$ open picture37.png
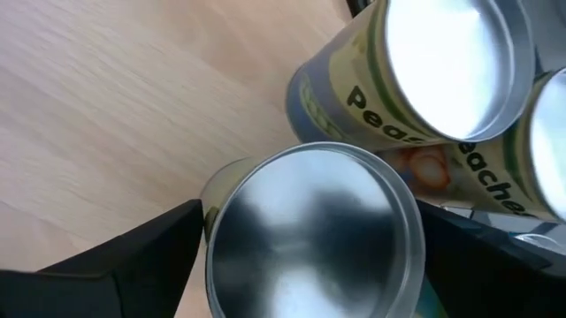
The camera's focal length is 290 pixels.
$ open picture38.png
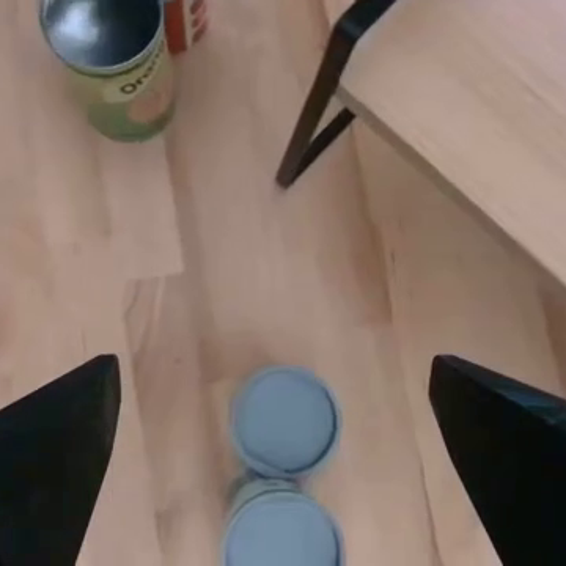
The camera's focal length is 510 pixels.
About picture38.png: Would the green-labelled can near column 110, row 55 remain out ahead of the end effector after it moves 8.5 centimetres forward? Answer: Yes.
